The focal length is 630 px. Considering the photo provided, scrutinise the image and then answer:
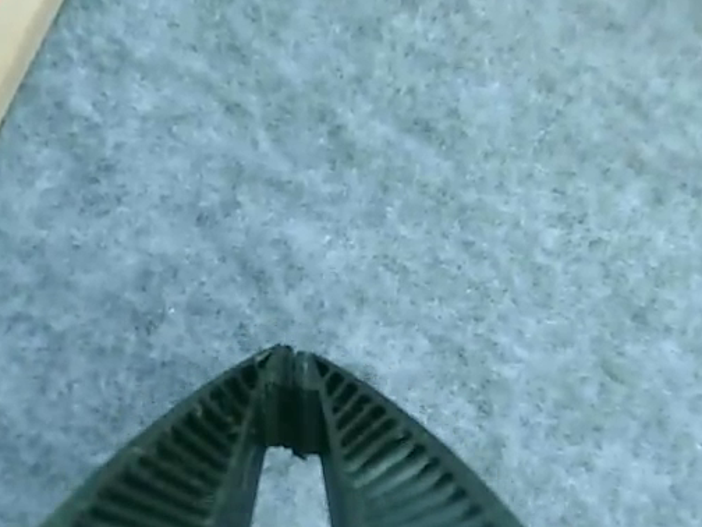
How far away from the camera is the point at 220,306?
0.14 meters

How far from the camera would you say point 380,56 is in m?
0.16

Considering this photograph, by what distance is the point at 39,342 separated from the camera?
0.13 m

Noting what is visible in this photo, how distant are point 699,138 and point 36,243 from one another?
0.575ft

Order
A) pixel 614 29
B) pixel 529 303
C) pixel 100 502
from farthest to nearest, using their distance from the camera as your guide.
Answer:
1. pixel 614 29
2. pixel 529 303
3. pixel 100 502

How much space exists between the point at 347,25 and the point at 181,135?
0.05 m

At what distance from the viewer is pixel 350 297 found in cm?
14.8

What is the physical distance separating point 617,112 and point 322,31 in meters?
0.09

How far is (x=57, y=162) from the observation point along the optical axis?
140 mm

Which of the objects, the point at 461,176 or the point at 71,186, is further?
the point at 461,176

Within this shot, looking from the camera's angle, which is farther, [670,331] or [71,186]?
[670,331]

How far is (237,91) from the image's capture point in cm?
15.3

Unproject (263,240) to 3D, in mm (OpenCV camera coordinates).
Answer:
(-20, -5, 146)

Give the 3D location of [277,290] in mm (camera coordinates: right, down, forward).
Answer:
(-17, 6, 144)

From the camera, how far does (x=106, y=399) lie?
13.1cm

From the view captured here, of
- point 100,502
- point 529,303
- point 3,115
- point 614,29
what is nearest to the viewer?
point 100,502

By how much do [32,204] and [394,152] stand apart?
0.09m

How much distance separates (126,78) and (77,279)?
0.05m

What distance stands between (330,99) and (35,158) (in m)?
0.07

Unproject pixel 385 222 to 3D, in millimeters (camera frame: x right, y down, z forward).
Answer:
(8, -10, 154)

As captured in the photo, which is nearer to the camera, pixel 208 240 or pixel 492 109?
pixel 208 240

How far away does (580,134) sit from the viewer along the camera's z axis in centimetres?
17.2

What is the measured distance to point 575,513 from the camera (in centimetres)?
14.9
